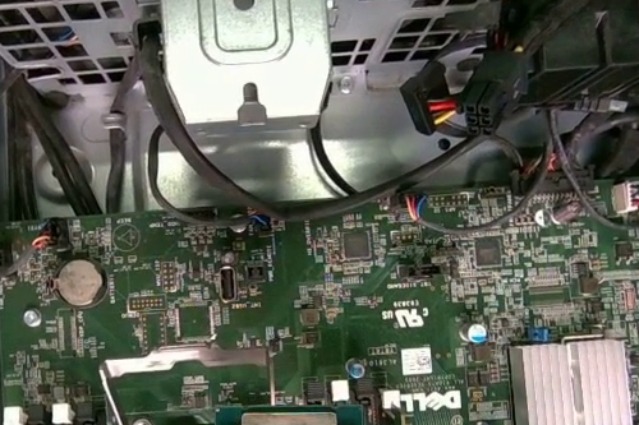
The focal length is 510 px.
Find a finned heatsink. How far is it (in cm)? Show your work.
Location: (571, 392)
Edge pixels: (516, 399), (628, 389)
Span in the image = √((628 − 516)² + (399 − 389)²) = 112 px
Real span ≈ 4.7 cm
Distance = focal length × real span / span in the image = 510 × 4.7 / 112 = 21.4 cm
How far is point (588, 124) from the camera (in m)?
0.210
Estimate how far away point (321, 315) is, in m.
0.224
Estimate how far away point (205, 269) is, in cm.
22.6
